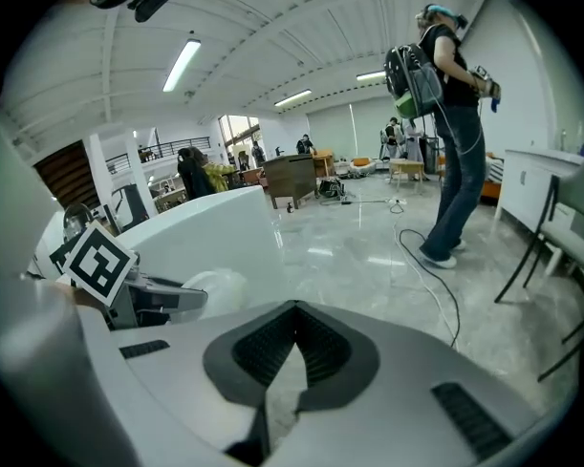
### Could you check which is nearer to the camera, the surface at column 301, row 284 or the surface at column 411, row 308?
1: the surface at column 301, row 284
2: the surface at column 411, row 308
2

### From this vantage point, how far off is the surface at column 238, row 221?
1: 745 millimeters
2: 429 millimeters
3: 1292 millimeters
2

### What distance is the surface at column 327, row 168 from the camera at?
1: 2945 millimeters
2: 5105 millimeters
2

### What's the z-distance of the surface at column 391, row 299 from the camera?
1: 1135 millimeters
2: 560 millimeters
2

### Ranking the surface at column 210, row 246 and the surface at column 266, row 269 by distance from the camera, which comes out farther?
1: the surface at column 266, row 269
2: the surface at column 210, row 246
1

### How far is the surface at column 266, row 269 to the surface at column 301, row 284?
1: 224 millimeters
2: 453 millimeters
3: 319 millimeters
3

